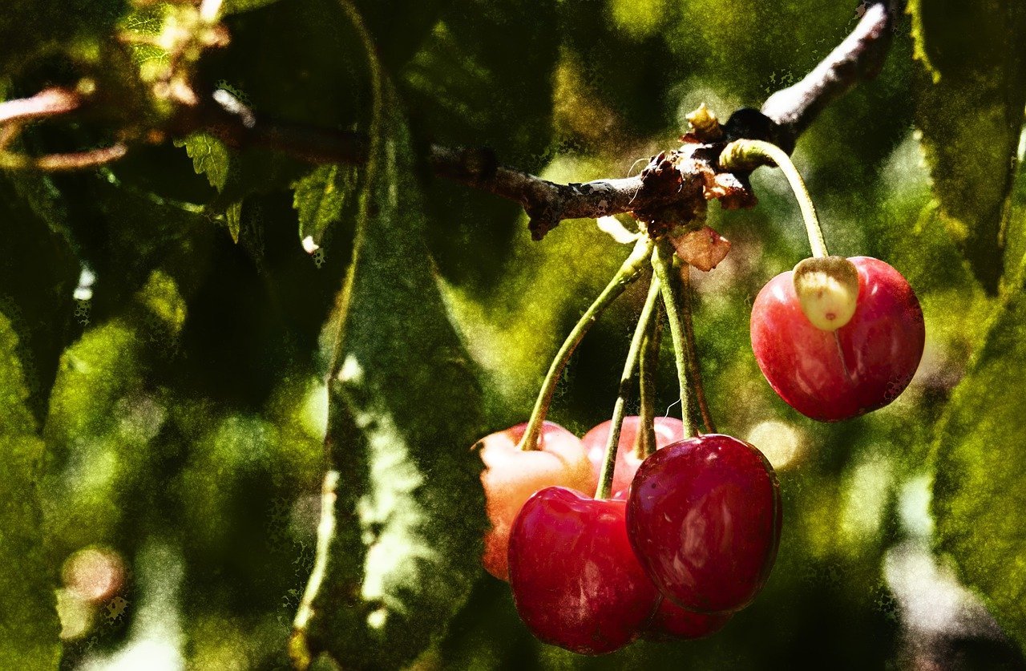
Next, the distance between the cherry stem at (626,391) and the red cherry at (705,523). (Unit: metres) approx. 0.031 m
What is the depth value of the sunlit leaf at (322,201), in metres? approx. 0.219 m
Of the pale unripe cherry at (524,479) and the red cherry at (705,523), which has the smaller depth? the red cherry
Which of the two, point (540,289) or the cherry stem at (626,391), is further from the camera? point (540,289)
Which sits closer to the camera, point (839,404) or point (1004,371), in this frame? point (839,404)
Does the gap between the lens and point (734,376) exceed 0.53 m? no
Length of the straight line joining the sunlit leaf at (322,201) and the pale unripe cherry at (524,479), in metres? approx. 0.051 m
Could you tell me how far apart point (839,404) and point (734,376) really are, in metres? approx. 0.089 m
